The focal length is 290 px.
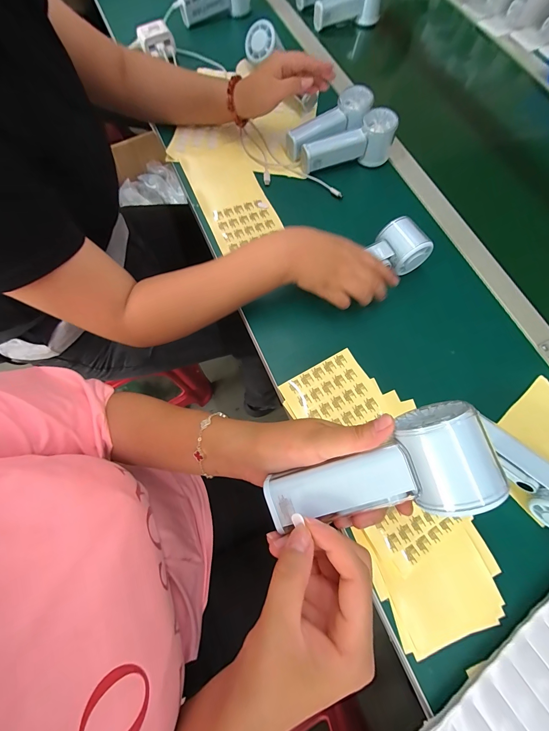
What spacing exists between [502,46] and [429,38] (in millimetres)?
283

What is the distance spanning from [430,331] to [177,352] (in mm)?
441

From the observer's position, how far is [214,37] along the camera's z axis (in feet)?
2.189

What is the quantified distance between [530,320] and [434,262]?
16.0cm

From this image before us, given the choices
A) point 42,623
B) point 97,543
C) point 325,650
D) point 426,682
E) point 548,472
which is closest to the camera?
point 325,650

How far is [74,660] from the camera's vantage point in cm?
18.1

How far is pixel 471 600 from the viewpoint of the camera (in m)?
0.302

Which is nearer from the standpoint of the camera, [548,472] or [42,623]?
[42,623]

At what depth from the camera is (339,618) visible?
16.8 centimetres

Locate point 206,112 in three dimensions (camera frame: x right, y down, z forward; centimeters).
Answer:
(-11.5, -43.4, 51.0)

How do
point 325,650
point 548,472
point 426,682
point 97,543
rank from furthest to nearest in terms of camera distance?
1. point 548,472
2. point 426,682
3. point 97,543
4. point 325,650

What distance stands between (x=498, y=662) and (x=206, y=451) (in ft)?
1.134

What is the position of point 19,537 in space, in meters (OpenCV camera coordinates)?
(-0.165, 0.112, 0.190)

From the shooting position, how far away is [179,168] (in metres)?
0.508

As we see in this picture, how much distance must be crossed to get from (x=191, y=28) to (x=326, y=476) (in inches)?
36.52

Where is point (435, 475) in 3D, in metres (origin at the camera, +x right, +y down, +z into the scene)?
(0.101, 0.069, 0.182)

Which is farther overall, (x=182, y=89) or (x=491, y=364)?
(x=182, y=89)

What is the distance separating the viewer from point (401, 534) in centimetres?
30.9

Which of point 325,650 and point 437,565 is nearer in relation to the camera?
point 325,650

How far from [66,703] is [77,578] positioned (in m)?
0.061

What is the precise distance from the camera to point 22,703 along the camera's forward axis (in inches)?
6.25

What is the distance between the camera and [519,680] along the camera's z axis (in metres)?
0.271

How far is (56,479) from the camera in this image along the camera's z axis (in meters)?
0.218
